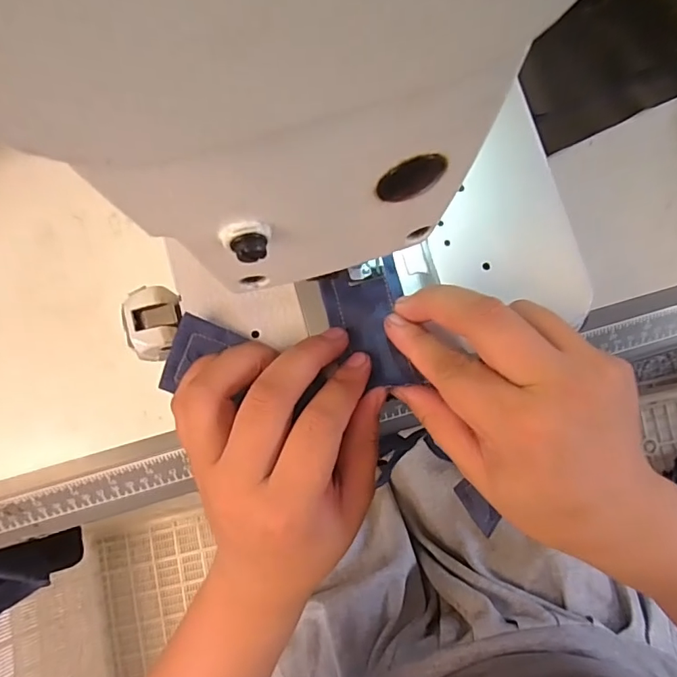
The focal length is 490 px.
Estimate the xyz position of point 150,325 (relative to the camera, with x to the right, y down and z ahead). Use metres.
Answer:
(-0.089, -0.004, 0.250)

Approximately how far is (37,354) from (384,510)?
0.32m

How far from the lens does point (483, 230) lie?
0.23m

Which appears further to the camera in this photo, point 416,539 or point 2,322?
point 416,539

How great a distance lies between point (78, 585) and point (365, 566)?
836mm

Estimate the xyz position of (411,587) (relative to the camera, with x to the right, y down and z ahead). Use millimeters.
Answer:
(70, 232, 425)

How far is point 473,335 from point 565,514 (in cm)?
7.6

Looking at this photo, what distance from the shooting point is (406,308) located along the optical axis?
0.21 meters

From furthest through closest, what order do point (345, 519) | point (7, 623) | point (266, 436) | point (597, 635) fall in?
point (7, 623)
point (597, 635)
point (345, 519)
point (266, 436)

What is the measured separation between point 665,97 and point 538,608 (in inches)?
15.93

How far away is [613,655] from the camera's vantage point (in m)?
0.34

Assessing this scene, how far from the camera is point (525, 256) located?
0.731 feet

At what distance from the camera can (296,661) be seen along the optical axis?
1.309ft

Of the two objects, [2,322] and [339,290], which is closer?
[339,290]

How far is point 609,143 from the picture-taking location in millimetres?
349

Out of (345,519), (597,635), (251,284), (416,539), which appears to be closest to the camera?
(251,284)

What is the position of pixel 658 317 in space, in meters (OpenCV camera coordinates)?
(0.228, -0.014, 0.326)

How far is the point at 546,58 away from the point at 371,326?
0.26 meters

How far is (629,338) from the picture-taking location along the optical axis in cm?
32.9

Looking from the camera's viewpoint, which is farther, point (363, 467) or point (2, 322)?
point (2, 322)

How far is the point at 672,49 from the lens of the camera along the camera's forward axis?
35.5 centimetres

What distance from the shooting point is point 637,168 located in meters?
0.34

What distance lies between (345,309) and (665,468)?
642 millimetres
